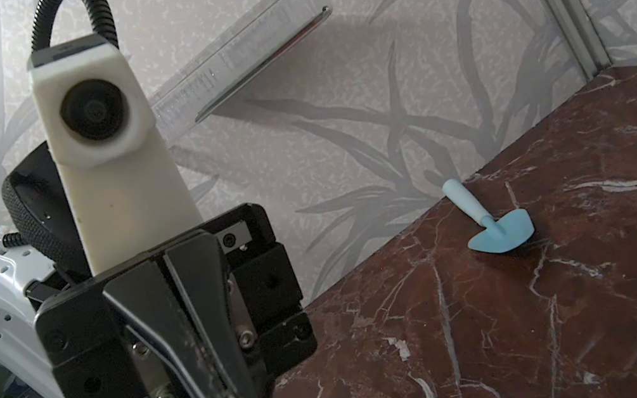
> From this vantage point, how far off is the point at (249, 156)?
72.3 cm from the camera.
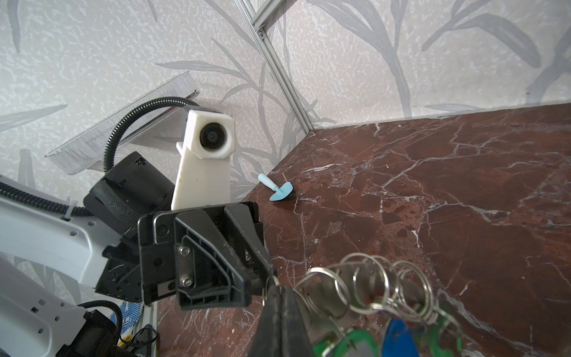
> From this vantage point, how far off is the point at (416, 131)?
43.8 cm from the camera.
